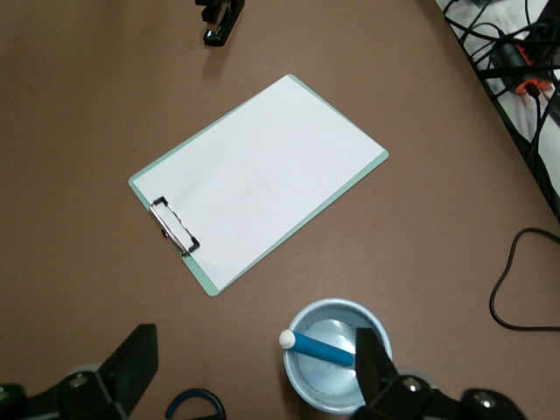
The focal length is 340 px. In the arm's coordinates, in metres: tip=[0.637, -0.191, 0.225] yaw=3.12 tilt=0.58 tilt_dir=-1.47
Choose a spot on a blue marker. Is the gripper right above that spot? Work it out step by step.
Blue marker: pixel (294, 341)
Where the gripper would land: (280, 352)
Gap right in the picture ≈ 0.012 m
Gap up in the picture ≈ 0.007 m
Picture right, in the arm's axes = (cos(yaw), sin(yaw)) = (cos(3.12), sin(3.12)) = (-1.000, 0.022)
Picture up, in the arm's axes = (-sin(yaw), cos(yaw)) = (-0.022, -1.000)
Move = gap right · picture right + gap up · picture up = 0.012 · (-1.000, 0.022) + 0.007 · (-0.022, -1.000) = (-0.012, -0.007) m
New position = tip + move = (0.637, -0.191) + (-0.012, -0.007) = (0.625, -0.198) m
Length of the move = √((-0.012)² + (-0.007)²) = 0.014 m
Lined up (within 0.02 m)? 0.014 < 0.02, so yes
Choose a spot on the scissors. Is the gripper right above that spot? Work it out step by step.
Scissors: pixel (197, 393)
Where the gripper would land: (280, 352)
Gap right in the picture ≈ -0.096 m
Gap up in the picture ≈ -0.033 m
Picture right, in the arm's axes = (cos(yaw), sin(yaw)) = (cos(3.12), sin(3.12)) = (-1.000, 0.022)
Picture up, in the arm's axes = (-sin(yaw), cos(yaw)) = (-0.022, -1.000)
Move = gap right · picture right + gap up · picture up = -0.096 · (-1.000, 0.022) + (-0.033) · (-0.022, -1.000) = (0.097, 0.031) m
New position = tip + move = (0.637, -0.191) + (0.097, 0.031) = (0.734, -0.160) m
Length of the move = √(0.097² + 0.031²) = 0.102 m
Lined up (within 0.02 m)? 0.102 ≥ 0.02, so no
